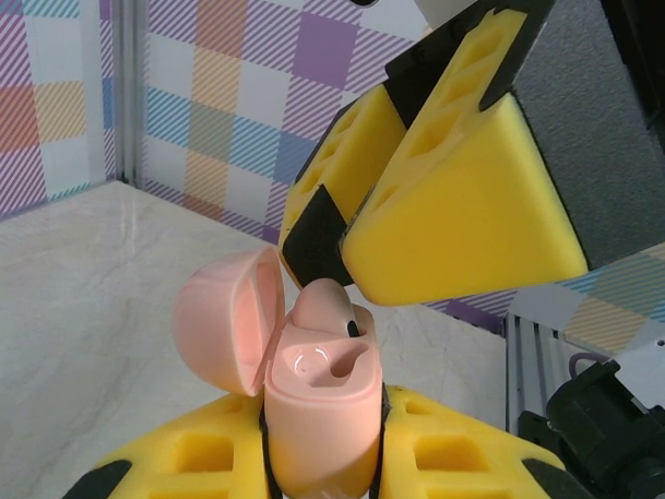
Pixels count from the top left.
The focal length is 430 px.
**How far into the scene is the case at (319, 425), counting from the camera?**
~6.3 centimetres

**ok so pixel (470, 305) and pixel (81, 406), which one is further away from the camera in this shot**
pixel (470, 305)

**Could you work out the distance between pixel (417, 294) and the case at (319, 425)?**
~3.0 centimetres

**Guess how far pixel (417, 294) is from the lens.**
~8.0 centimetres

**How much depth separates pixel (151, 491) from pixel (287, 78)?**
~61.0 centimetres

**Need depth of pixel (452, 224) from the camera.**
~7.3 centimetres

